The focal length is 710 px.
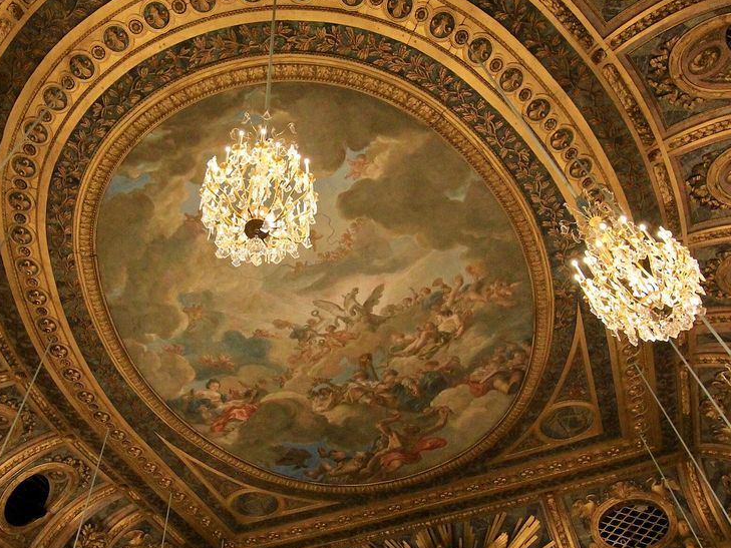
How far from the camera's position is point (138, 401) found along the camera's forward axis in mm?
12048

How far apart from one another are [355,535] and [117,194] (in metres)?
8.26

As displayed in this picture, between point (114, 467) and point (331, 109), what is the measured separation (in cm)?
744

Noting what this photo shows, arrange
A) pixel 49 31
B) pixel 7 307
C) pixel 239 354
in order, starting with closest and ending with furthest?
pixel 49 31 → pixel 7 307 → pixel 239 354

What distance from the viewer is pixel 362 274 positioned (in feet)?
37.8

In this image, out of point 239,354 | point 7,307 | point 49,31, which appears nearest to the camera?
point 49,31

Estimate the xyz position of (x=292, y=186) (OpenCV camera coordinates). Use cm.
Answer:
(-84, -98, 801)

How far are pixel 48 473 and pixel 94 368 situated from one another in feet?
7.62

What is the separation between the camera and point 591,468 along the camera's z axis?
1325 cm

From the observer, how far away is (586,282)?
6965mm

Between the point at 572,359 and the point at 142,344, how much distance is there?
7.17 m

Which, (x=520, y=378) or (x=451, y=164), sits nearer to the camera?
(x=451, y=164)

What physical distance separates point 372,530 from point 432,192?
23.5 ft

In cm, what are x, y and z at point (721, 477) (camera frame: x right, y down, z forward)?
(584, 338, 1241)

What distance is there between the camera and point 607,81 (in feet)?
29.4

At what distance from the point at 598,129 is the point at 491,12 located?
2.00 metres

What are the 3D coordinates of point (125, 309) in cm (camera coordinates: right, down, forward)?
(-392, 57, 1126)

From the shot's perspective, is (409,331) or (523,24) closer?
(523,24)

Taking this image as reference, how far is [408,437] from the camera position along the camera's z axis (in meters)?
13.3

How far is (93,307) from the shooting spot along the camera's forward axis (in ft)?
36.0

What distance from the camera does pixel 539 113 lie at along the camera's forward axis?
961cm

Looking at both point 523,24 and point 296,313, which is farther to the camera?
point 296,313

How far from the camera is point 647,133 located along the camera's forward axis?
913cm
